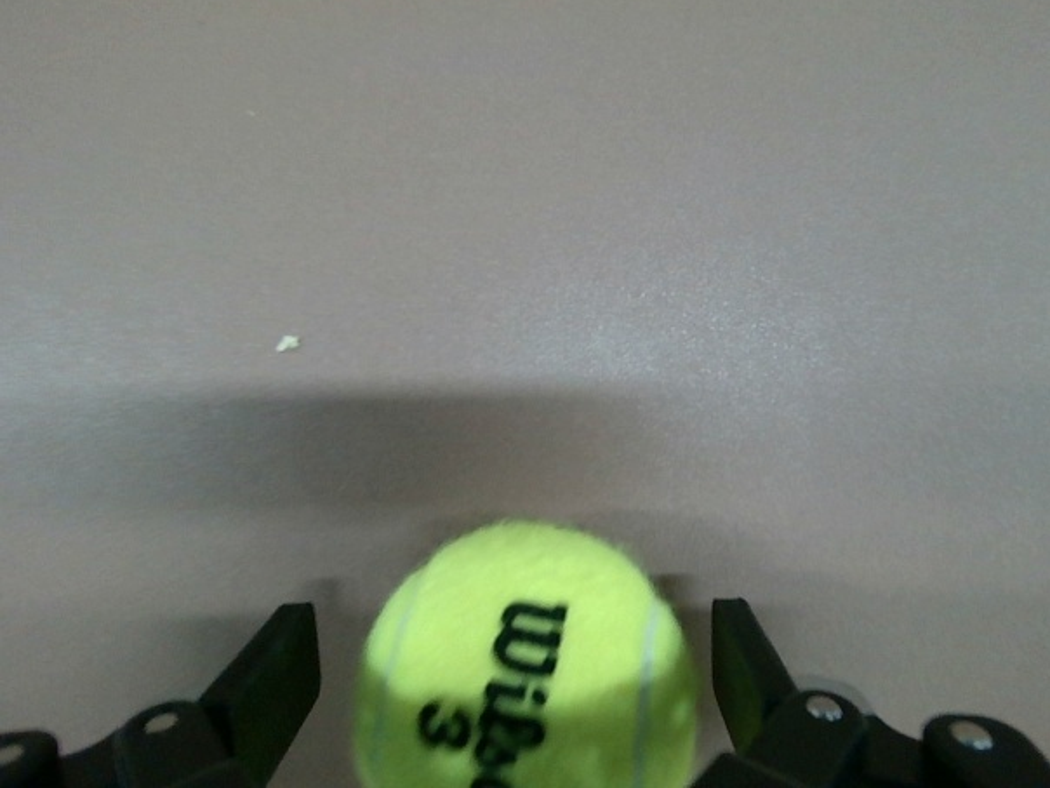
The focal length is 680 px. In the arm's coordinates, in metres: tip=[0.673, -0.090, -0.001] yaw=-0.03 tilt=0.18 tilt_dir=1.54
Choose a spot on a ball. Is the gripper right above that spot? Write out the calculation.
Ball: pixel (524, 674)
Going straight down, the gripper lands at: (516, 618)
Offset right in the picture ≈ 0.004 m
Offset up in the picture ≈ 0.002 m
Picture right, in the arm's axes = (cos(yaw), sin(yaw)) = (cos(-0.03), sin(-0.03)) = (1.000, -0.030)
Picture up, in the arm's axes = (-sin(yaw), cos(yaw)) = (0.030, 1.000)
Move = offset right * picture right + offset up * picture up = 0.004 * (1.000, -0.030) + 0.002 * (0.030, 1.000) = (0.004, 0.002) m
New position = tip + move = (0.673, -0.090) + (0.004, 0.002) = (0.677, -0.088) m
Length of the move = sqrt(0.004^2 + 0.002^2) = 0.004 m
Lined up (within 0.02 m)? 0.004 < 0.02, so yes
